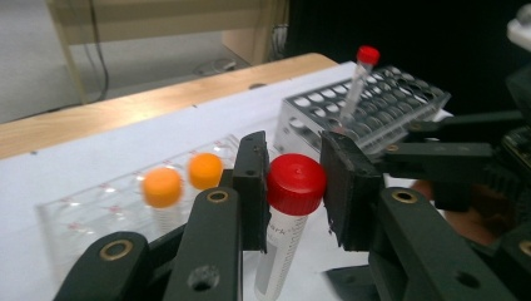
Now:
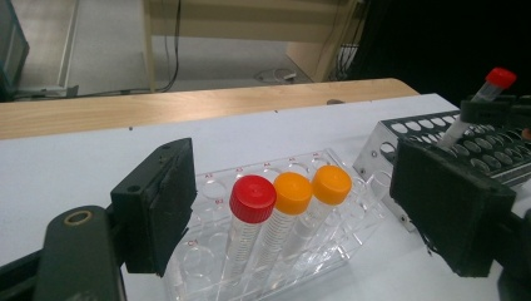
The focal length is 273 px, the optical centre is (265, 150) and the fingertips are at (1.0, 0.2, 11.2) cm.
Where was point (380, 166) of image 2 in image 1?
[294, 141]
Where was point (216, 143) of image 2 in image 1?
[132, 150]
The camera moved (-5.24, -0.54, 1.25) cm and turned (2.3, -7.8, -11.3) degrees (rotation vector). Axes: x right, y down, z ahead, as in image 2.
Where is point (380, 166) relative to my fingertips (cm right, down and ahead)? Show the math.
Same point in image 1: (294, 141)
Lens distortion: small
Corrected for the turn = (294, 141) rotated by (-2.3, 7.8, 11.3) degrees = (332, 162)
Disparity in x = 332 - 380 = -48 px
Pixels from centre = 332 - 265 = 67 px
Depth = (focal length * move right - pixels from centre * move ahead) / disparity = (273 * (-5.24) - 67 * 1.25) / (-48) = (-1430.52 - 83.75) / (-48) = -1514.27 / (-48) = 31.5 cm
Right of the camera = (x - centre x) * depth / focal length = (380 - 265) * 31.5 / 273 = 13.3 cm
Down from the camera = (y - centre y) * depth / focal length = (166 - 150) * 31.5 / 273 = 1.8 cm
Offset = (right, down, depth) - fingertips = (13.3, 1.8, 31.5) - (1.0, 0.2, 11.2) = (12.3, 1.6, 20.3) cm
Between the fingers? no
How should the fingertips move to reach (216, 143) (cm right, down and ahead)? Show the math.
Same point in image 1: (132, 150)
Lens distortion: small
Corrected for the turn = (132, 150) rotated by (-2.3, 7.8, 11.3) degrees = (177, 139)
Disparity in x = 177 - 216 = -39 px
Pixels from centre = 177 - 265 = -88 px
Depth = (focal length * move right - pixels from centre * move ahead) / disparity = (273 * (-5.24) - (-88) * 1.25) / (-39) = (-1430.52 - (-110)) / (-39) = -1320.52 / (-39) = 33.9 cm
Right of the camera = (x - centre x) * depth / focal length = (216 - 265) * 33.9 / 273 = -6.1 cm
Down from the camera = (y - centre y) * depth / focal length = (143 - 150) * 33.9 / 273 = -0.9 cm
Offset = (right, down, depth) - fingertips = (-6.1, -0.9, 33.9) - (1.0, 0.2, 11.2) = (-7.1, -1.1, 22.7) cm
Between the fingers? no
